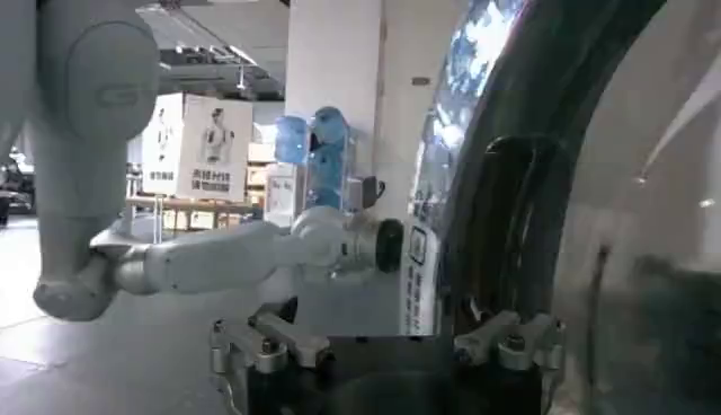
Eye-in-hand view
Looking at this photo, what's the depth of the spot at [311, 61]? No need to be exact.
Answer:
About 3.6 meters
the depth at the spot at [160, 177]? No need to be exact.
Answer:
About 3.1 meters
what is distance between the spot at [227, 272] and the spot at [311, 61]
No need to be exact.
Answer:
About 3.5 meters
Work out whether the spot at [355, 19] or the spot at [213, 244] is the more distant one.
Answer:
The spot at [355, 19]
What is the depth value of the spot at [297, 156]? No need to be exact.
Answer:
About 3.3 meters
